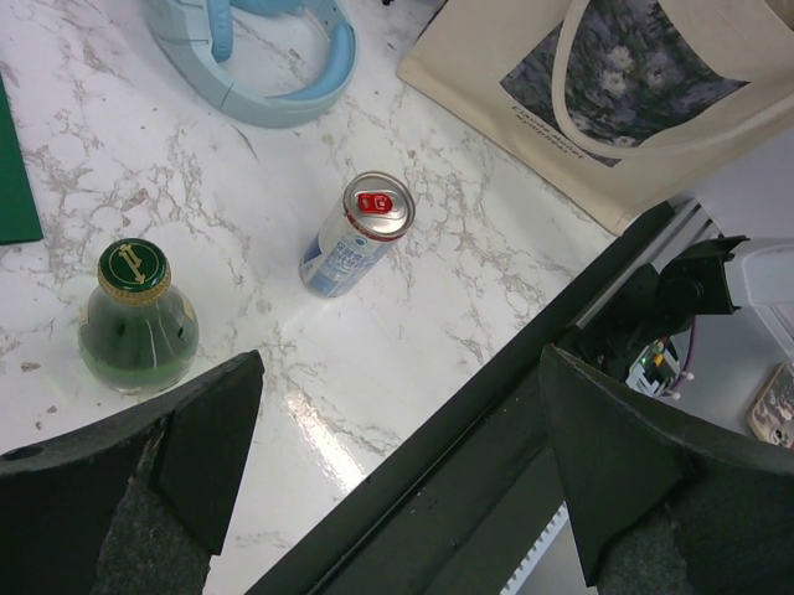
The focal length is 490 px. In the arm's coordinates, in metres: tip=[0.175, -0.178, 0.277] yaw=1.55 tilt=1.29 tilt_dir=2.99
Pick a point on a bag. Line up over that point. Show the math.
Bag: pixel (624, 99)
Going straight down, the gripper lands at: (259, 441)
Gap right in the picture ≈ 0.278 m
Gap up in the picture ≈ 0.309 m
Picture right, in the arm's axes = (cos(yaw), sin(yaw)) = (cos(1.55), sin(1.55)) = (0.021, 1.000)
Picture up, in the arm's axes = (-sin(yaw), cos(yaw)) = (-1.000, 0.021)
Move = gap right × picture right + gap up × picture up = 0.278 × (0.021, 1.000) + 0.309 × (-1.000, 0.021) = (-0.303, 0.284) m
Target = tip + move = (0.175, -0.178) + (-0.303, 0.284) = (-0.128, 0.106) m
Length of the move = √((-0.303)² + 0.284²) = 0.415 m
Lined up before moving (within 0.02 m)? 0.415 ≥ 0.02, so no
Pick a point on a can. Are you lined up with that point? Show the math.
Can: pixel (374, 213)
Going straight down, the gripper lands at: (259, 441)
Gap right in the picture ≈ 0.040 m
Gap up in the picture ≈ 0.139 m
Picture right, in the arm's axes = (cos(yaw), sin(yaw)) = (cos(1.55), sin(1.55)) = (0.021, 1.000)
Picture up, in the arm's axes = (-sin(yaw), cos(yaw)) = (-1.000, 0.021)
Move = gap right × picture right + gap up × picture up = 0.040 × (0.021, 1.000) + 0.139 × (-1.000, 0.021) = (-0.138, 0.043) m
Target = tip + move = (0.175, -0.178) + (-0.138, 0.043) = (0.037, -0.135) m
Length of the move = √((-0.138)² + 0.043²) = 0.145 m
Lined up (within 0.02 m)? 0.145 ≥ 0.02, so no
